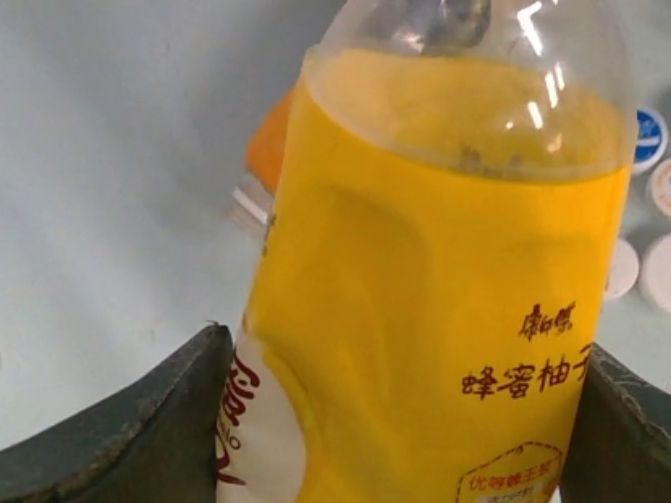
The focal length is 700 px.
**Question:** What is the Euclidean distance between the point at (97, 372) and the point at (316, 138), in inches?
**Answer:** About 12.6 in

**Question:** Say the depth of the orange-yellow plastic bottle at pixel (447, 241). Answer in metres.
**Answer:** About 0.088 m

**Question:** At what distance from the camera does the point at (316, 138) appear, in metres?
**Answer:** About 0.092 m

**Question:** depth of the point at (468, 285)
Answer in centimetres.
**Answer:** About 9.1 cm

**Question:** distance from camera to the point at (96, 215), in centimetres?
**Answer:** About 39.0 cm

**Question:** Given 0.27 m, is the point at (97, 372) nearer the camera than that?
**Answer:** No

